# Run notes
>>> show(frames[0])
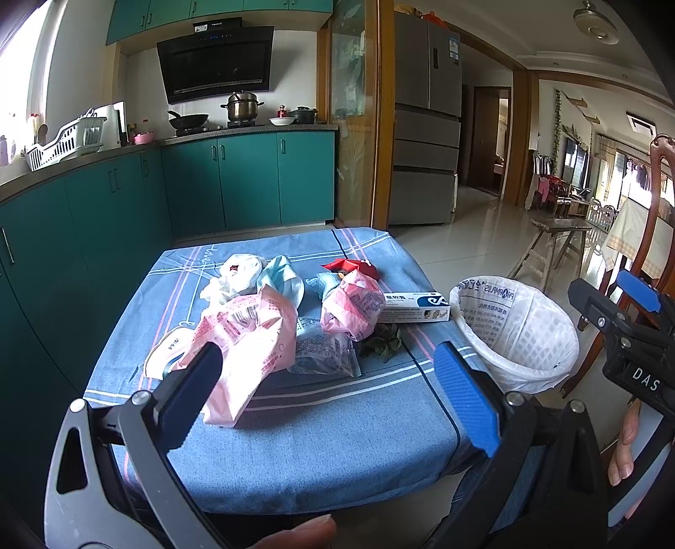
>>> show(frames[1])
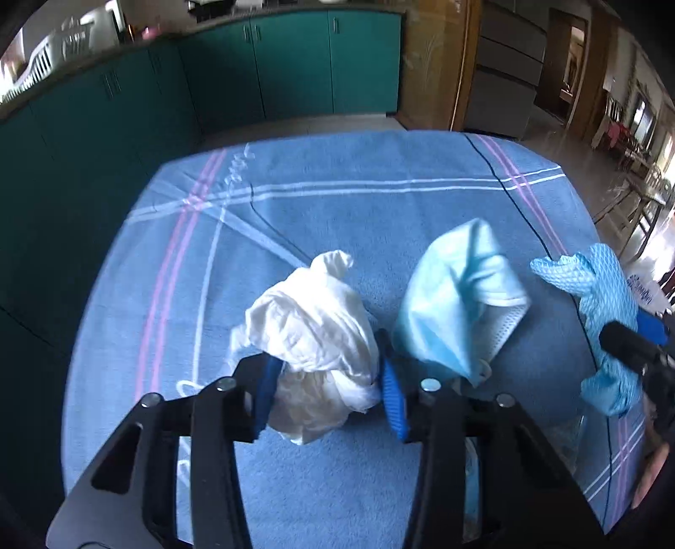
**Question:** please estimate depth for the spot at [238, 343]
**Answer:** Approx. 5.7 inches

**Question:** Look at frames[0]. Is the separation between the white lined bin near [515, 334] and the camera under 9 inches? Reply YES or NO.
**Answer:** NO

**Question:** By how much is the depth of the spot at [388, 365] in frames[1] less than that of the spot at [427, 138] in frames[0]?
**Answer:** 63.7 inches

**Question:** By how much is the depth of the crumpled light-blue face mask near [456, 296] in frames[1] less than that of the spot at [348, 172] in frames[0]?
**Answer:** 61.1 inches

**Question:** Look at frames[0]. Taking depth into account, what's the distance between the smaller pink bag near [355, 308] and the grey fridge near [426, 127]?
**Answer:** Approx. 76.6 inches

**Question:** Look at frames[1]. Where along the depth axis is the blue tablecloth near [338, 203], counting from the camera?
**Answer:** Approx. 8.3 inches

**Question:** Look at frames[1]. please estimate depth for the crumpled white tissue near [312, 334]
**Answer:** Approx. 3.5 inches

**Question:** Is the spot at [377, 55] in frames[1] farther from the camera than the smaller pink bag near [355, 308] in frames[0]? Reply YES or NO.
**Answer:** YES

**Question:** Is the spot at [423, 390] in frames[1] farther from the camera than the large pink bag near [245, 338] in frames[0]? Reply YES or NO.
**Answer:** NO

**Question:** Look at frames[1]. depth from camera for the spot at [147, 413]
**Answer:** Approx. 2.2 inches

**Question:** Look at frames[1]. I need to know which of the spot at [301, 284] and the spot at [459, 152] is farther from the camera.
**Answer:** The spot at [459, 152]

